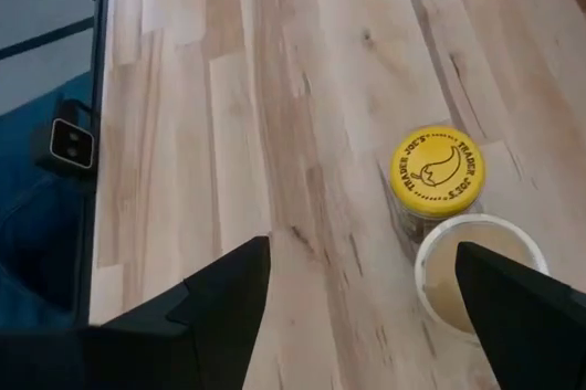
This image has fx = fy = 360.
lateral correction for the yellow jar: right
camera depth of the yellow jar: 0.183 m
